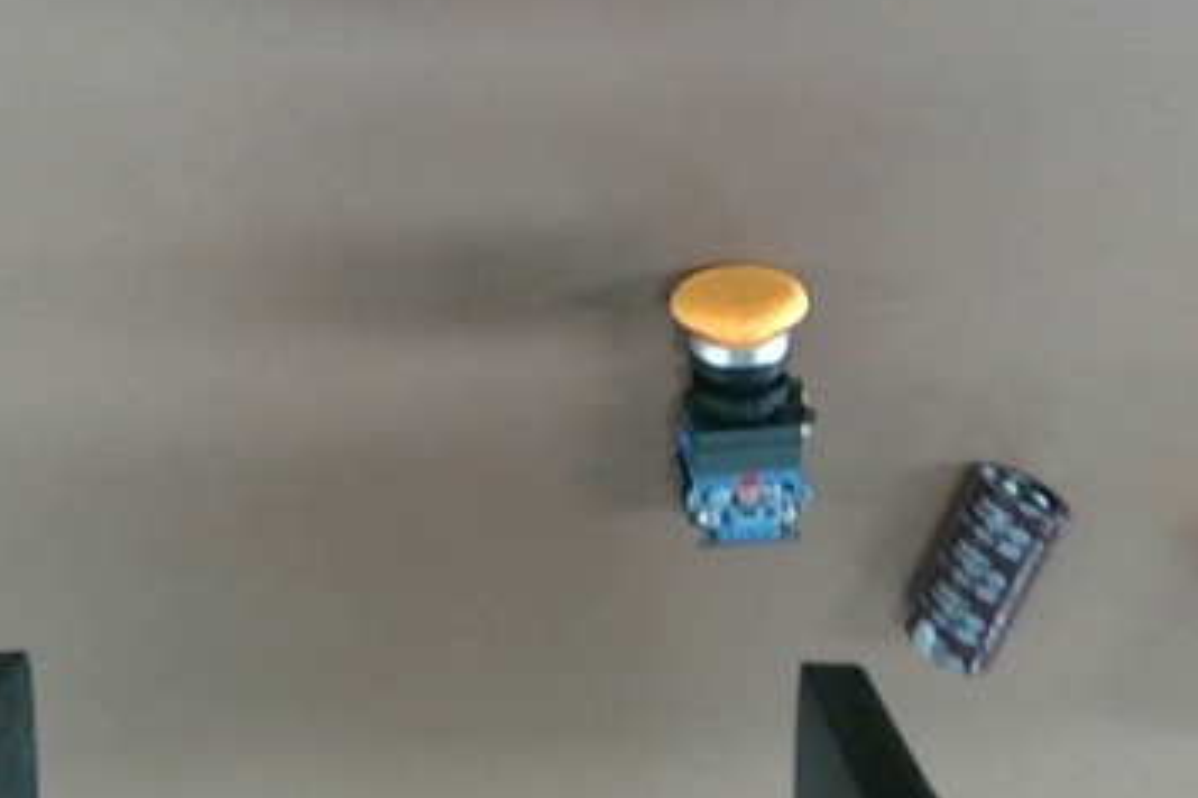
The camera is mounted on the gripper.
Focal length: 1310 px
**Can u tell how long the dark cylinder is
Round it. Tell me briefly.**
Probably 7cm.

**How wide does the dark cylinder measure? Round it. Tell me briefly.**
3cm

**Find the distance between the dark cylinder at pixel (984,570) and the button at pixel (742,399). Round it. Tell me briefly.**
The distance is about 10cm.

**Give the depth of the dark cylinder relative to the camera. Round it. Tell me briefly.**
Somewhere near 40cm.

